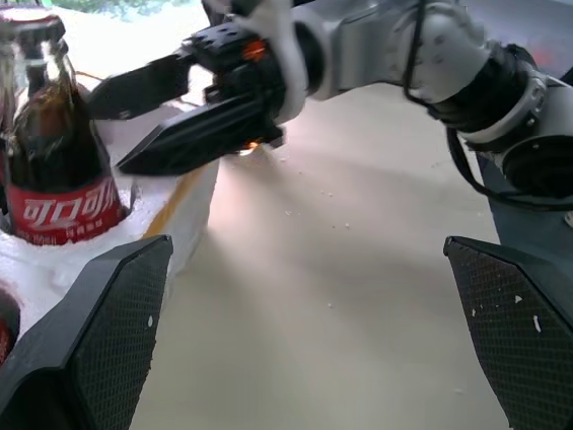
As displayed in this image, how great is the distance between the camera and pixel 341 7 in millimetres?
236

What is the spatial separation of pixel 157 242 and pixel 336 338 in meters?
0.201

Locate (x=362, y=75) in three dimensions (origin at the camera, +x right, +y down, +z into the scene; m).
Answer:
(0.047, -0.087, 0.252)

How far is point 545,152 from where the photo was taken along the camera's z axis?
0.276 metres

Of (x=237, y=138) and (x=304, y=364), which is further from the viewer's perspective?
(x=304, y=364)

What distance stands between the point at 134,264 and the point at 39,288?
0.104 m

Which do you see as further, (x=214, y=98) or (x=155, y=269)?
(x=214, y=98)

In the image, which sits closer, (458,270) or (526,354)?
(526,354)

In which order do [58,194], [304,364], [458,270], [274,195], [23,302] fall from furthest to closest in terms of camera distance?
[274,195] → [304,364] → [58,194] → [23,302] → [458,270]

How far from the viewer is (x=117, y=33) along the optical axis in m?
0.621

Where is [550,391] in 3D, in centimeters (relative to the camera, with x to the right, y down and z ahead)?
(4.3, 2.9, 6.5)

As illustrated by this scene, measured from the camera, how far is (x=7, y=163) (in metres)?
0.179

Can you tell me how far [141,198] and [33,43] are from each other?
0.082m

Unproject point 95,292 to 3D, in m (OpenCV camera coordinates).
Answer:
(-0.033, 0.013, 0.067)

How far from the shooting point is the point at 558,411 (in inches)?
2.49

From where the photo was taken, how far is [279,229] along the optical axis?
0.346 meters

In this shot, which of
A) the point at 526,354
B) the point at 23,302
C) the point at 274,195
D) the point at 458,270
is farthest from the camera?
the point at 274,195

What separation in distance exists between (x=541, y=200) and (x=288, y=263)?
0.681 feet

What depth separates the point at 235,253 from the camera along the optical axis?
0.315 m

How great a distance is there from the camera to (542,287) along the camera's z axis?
70 mm

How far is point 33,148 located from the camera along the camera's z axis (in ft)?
0.566

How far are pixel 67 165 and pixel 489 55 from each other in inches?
9.88

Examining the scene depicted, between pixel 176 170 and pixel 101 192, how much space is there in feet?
0.133
